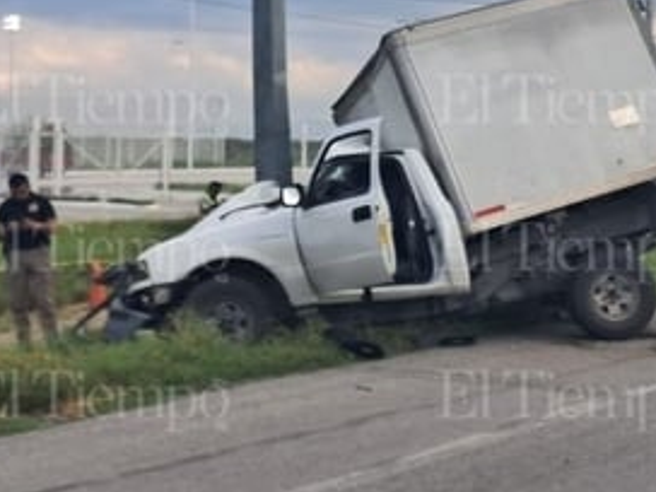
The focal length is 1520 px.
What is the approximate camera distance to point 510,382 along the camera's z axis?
1193 cm

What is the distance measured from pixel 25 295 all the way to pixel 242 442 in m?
5.59

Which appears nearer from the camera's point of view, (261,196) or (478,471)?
(478,471)

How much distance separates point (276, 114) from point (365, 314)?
3.80m

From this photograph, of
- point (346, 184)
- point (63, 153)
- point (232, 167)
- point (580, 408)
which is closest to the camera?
point (580, 408)

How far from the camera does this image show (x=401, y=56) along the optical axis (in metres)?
13.9

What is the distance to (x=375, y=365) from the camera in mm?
13118

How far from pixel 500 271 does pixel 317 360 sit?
2.09 m

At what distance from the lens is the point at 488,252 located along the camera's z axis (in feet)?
46.1

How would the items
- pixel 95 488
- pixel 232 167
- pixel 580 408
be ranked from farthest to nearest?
pixel 232 167
pixel 580 408
pixel 95 488

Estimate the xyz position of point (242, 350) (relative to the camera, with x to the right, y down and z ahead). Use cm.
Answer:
(-71, 87, 1280)

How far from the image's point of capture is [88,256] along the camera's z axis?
73.1ft

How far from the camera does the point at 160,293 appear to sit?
1388 cm

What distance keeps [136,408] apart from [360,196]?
11.7 feet

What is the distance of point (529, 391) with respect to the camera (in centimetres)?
1135

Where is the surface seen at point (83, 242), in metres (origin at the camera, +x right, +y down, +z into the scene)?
(-3.82, -0.07, 23.83)

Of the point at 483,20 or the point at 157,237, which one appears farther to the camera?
the point at 157,237

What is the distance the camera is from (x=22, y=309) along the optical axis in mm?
14576

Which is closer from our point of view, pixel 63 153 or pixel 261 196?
pixel 261 196

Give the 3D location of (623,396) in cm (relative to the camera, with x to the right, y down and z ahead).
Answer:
(214, 109, 1108)

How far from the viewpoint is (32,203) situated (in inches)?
566

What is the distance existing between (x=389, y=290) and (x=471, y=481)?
5.52 meters

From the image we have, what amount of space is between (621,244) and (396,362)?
8.93 feet
